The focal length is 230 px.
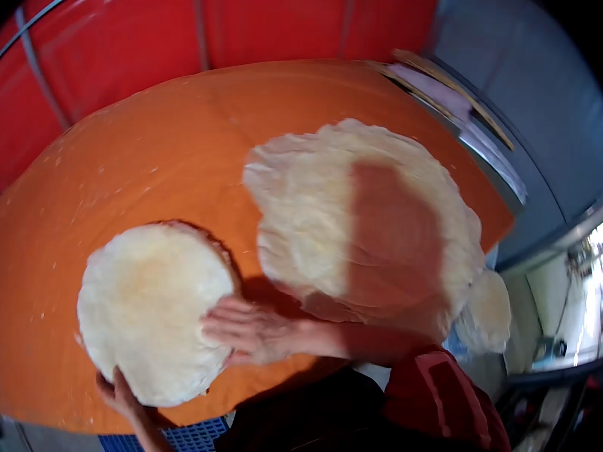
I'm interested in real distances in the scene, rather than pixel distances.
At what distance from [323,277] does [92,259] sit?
523 millimetres

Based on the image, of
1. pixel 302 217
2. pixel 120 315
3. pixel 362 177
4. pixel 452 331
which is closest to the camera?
pixel 120 315

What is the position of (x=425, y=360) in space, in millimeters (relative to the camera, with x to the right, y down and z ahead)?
(160, 163, 224)

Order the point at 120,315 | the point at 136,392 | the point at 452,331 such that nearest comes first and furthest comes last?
the point at 136,392, the point at 120,315, the point at 452,331

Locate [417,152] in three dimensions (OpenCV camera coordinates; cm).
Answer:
(41.2, -26.5, 71.6)

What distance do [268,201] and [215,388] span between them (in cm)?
41.0

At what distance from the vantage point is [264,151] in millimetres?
612

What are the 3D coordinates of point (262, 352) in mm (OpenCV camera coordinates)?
(-50, 169, 273)

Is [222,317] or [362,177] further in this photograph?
[362,177]

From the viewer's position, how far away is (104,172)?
52.8cm

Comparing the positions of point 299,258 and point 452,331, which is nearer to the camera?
point 299,258

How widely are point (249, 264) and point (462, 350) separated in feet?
3.77

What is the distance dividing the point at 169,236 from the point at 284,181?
30.0 cm

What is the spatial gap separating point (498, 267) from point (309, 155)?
2.96 m

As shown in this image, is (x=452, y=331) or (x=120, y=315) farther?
(x=452, y=331)

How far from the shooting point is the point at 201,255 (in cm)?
40.5

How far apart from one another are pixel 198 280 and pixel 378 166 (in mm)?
553

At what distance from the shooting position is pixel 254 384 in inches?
13.01

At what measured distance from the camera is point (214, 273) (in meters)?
0.39

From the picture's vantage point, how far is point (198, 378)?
287 mm

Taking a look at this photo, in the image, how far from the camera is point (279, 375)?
1.131 feet

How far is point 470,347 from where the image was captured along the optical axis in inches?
30.47

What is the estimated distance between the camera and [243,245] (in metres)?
0.46
